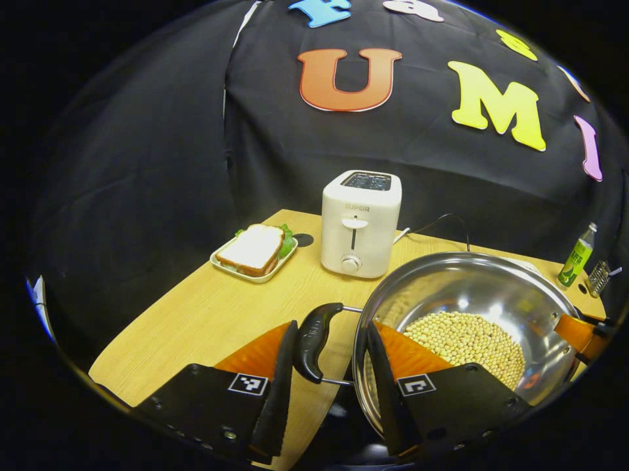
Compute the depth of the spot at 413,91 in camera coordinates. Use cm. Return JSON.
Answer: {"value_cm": 39.7}
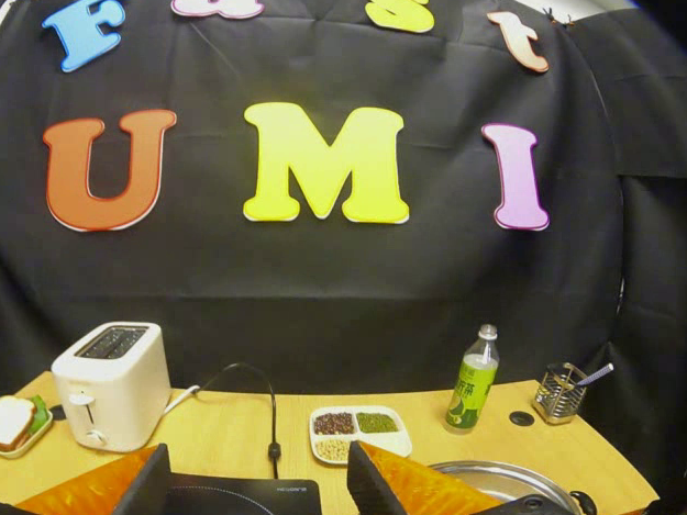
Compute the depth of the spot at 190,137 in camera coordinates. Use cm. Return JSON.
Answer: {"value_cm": 63.4}
